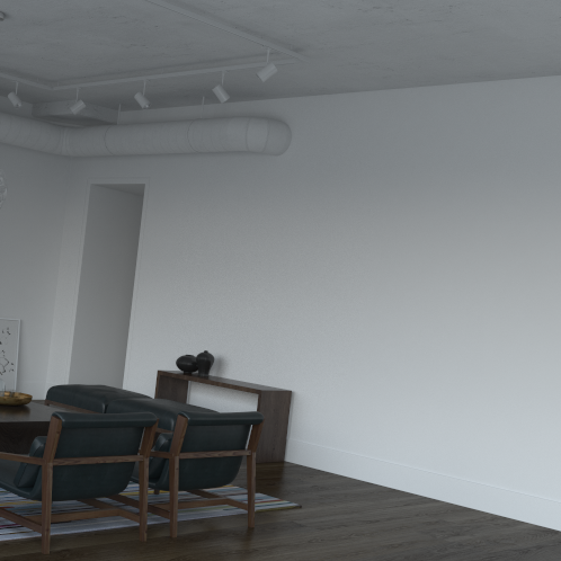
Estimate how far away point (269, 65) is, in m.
6.99
